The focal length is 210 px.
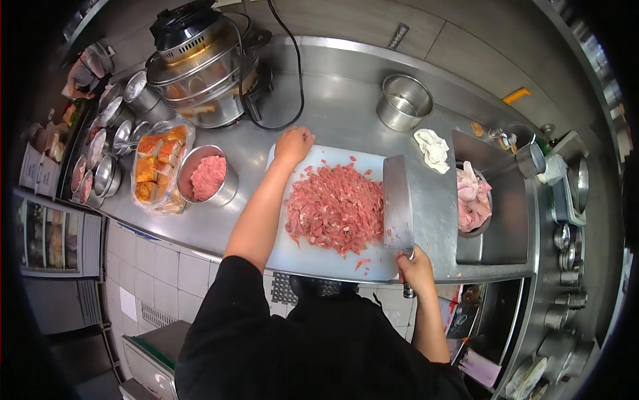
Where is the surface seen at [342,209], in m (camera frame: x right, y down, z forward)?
(0.039, 0.017, 0.515)

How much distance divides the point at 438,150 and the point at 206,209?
0.758 metres

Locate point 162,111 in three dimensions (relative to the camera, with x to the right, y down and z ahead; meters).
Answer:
(-0.803, -0.444, 0.675)

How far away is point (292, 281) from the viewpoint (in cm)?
130.8

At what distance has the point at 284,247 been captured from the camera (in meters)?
0.499

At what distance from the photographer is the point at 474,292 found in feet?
3.527

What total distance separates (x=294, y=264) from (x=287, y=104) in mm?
503

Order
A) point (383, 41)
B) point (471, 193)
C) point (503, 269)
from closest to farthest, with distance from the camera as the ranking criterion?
1. point (383, 41)
2. point (503, 269)
3. point (471, 193)

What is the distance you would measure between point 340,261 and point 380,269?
0.111 m

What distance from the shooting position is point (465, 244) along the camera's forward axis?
0.956 meters

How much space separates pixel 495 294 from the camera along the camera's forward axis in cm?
114.7

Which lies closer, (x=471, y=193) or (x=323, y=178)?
(x=323, y=178)

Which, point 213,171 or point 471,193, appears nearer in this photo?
point 213,171

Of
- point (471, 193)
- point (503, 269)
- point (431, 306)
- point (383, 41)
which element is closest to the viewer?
point (431, 306)

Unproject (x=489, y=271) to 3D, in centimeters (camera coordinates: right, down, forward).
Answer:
(61.5, 26.1, 56.2)

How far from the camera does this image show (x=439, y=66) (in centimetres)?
53.8

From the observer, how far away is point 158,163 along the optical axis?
44.7 centimetres

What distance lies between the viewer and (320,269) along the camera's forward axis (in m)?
0.494

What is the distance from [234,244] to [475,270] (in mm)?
747

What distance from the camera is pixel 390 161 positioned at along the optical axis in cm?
45.0

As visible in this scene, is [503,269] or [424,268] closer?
[424,268]

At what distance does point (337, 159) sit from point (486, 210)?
0.918m

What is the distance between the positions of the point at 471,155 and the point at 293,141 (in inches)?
38.79
